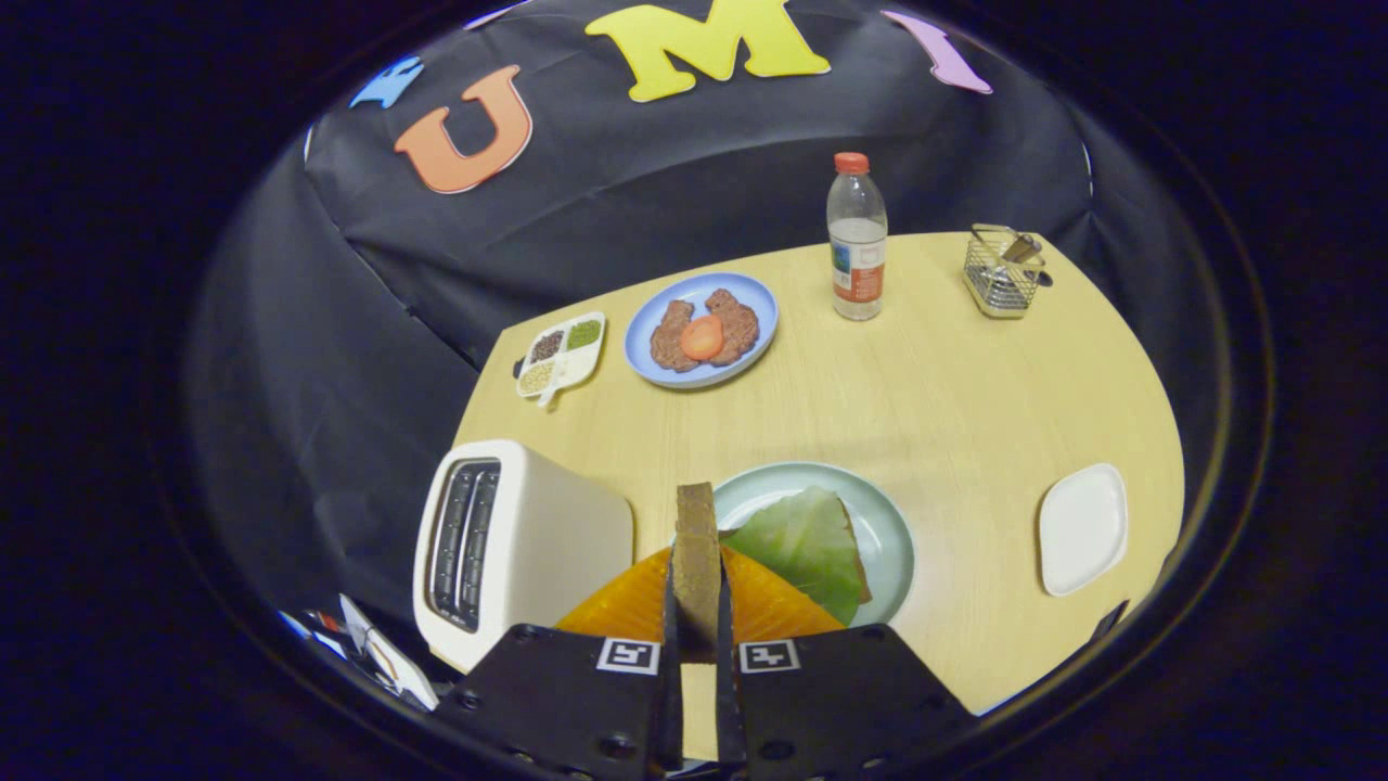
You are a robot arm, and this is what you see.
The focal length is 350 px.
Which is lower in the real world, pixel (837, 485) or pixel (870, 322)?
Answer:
Pixel (870, 322)
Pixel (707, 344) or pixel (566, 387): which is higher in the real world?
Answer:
Pixel (707, 344)
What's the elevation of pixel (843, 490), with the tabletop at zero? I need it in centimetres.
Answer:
2.0 centimetres
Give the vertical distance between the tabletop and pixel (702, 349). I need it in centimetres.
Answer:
2.3 centimetres
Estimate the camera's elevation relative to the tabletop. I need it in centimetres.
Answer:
30.9 centimetres
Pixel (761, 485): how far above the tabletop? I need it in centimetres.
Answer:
1.8 centimetres
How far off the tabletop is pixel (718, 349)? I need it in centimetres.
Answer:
2.1 centimetres
